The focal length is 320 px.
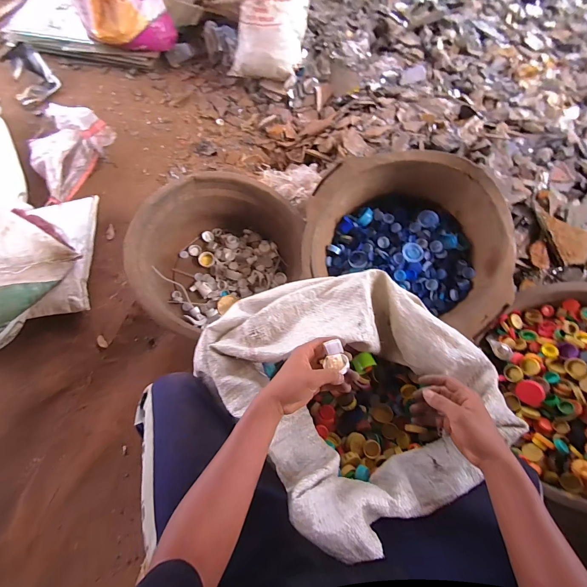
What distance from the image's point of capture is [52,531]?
2.916ft

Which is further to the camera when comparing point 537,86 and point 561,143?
point 537,86

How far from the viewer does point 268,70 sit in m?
1.404

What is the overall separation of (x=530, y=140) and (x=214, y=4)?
5.517 feet

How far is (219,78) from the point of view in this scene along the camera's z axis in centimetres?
159.8

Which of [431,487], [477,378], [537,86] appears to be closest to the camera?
[431,487]

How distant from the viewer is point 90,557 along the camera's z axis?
0.868 m

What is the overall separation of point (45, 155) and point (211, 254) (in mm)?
821

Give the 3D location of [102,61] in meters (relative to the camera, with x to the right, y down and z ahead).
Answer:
(-0.986, -1.202, 1.672)

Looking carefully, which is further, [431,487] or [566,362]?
[566,362]

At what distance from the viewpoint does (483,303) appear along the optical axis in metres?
0.872

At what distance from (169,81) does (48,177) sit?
76.5 cm

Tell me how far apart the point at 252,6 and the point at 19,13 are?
1.470m

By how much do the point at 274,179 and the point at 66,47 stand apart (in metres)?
1.500

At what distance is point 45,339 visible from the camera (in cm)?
104.6

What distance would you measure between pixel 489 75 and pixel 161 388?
1763mm

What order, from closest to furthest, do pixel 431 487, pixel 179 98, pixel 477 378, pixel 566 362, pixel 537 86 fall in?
pixel 431 487 < pixel 477 378 < pixel 566 362 < pixel 537 86 < pixel 179 98

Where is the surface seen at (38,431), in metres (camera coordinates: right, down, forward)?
(-0.775, 0.418, 0.982)

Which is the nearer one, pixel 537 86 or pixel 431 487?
pixel 431 487

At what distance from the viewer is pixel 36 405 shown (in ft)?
3.261

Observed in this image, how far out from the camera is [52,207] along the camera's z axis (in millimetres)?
1225

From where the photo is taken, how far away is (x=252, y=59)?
1.409 metres

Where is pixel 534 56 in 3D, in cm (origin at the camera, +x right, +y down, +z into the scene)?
(104.0, -102.4, 139.8)
